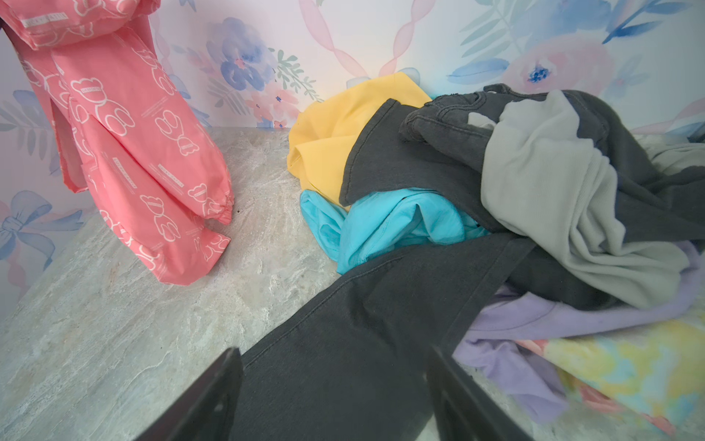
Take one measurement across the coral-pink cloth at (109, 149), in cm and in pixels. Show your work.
Physical size ≈ 20.1 cm
Edges: (63, 177), (186, 103)
Size in pixels = √((186 - 63)² + (177 - 103)²) = 144 px
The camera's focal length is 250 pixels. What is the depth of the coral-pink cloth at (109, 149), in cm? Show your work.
Depth = focal length · physical size / size in pixels = 250 · 20.1 / 144 = 34.9 cm
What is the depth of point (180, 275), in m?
0.381
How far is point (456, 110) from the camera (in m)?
0.266
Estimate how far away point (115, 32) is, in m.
0.316
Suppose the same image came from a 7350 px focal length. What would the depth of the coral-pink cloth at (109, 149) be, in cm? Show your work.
Depth = focal length · physical size / size in pixels = 7350 · 20.1 / 144 = 1025.9 cm
